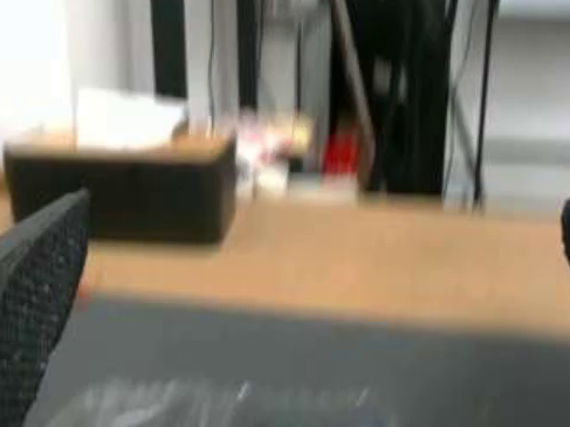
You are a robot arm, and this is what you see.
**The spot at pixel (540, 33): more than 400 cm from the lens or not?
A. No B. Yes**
A. No

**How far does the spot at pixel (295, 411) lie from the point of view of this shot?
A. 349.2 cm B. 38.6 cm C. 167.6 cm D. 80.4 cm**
B. 38.6 cm

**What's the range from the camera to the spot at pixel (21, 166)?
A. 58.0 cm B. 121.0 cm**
A. 58.0 cm

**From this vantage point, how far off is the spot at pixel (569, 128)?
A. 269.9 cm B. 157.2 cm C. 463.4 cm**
A. 269.9 cm

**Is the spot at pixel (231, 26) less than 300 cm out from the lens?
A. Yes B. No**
A. Yes

